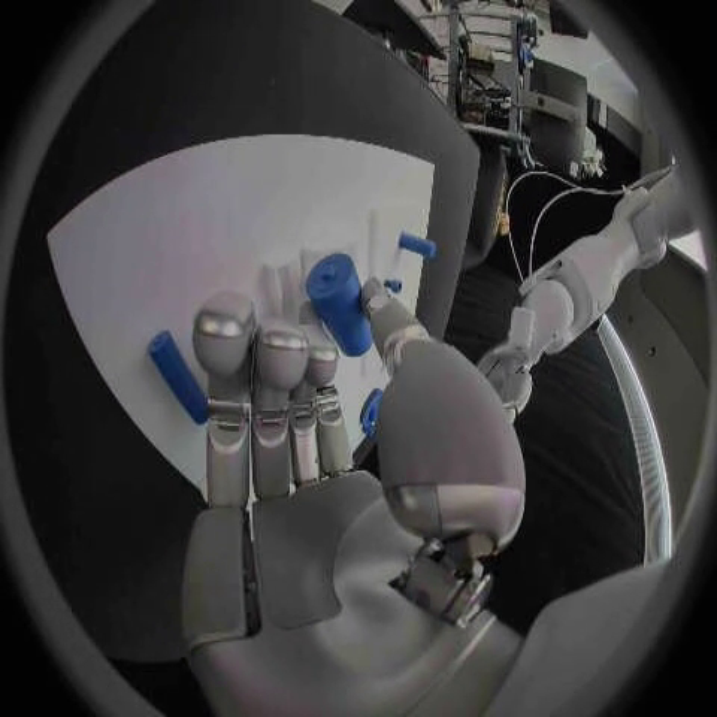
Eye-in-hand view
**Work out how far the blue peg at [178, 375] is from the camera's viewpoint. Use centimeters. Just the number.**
8.0

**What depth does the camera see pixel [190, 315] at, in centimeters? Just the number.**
9.0

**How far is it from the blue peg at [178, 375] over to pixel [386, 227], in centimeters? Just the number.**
20.5

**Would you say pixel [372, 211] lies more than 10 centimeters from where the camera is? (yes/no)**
yes

